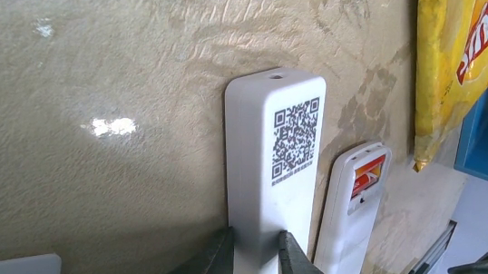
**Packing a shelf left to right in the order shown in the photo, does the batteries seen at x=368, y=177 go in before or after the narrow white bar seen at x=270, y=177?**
after

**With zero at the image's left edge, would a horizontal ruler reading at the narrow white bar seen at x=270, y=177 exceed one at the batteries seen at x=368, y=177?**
no

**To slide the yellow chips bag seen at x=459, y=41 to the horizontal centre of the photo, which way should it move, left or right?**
left

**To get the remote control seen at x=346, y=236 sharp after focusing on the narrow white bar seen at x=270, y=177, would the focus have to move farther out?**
yes

